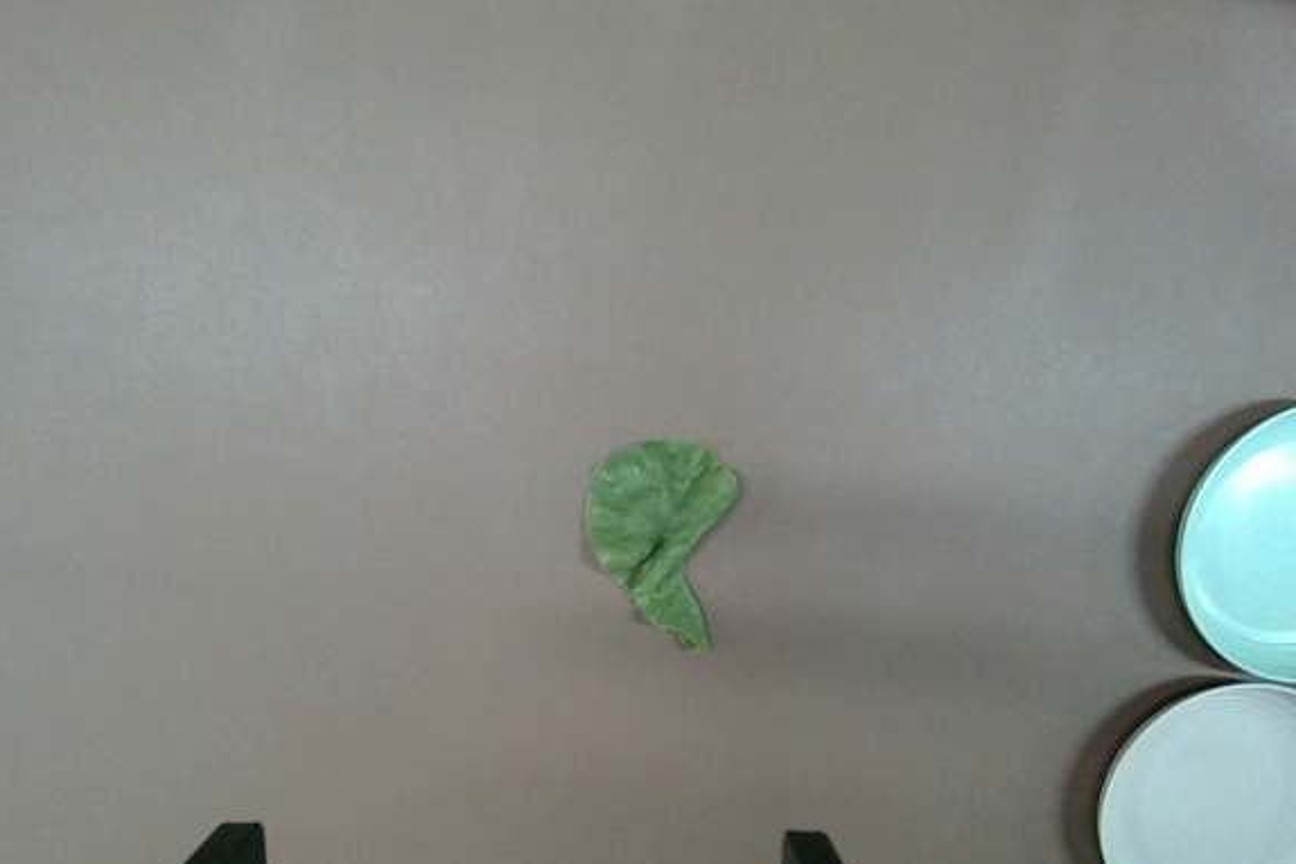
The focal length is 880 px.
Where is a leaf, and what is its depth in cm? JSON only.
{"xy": [660, 490], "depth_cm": 59.3}
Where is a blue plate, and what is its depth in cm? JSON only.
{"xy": [1238, 529], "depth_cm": 60.7}
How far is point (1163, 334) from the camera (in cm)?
59.2
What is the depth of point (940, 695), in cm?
63.1
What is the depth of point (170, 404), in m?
0.579
